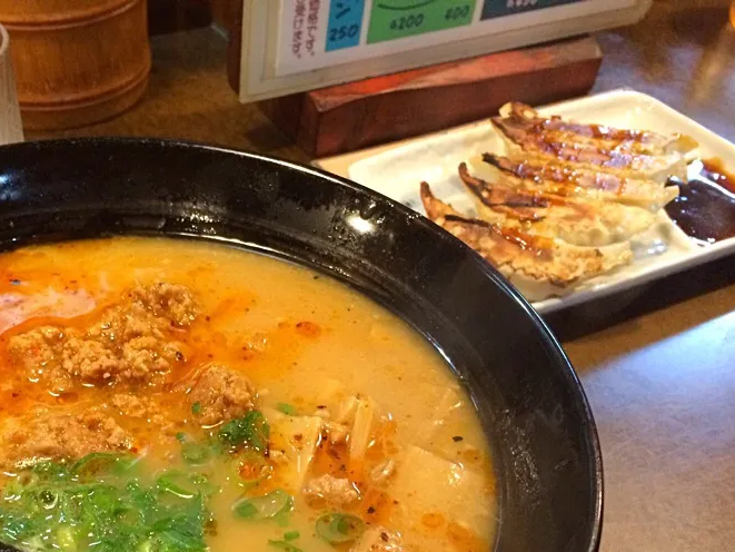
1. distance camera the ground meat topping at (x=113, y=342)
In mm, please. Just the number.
307
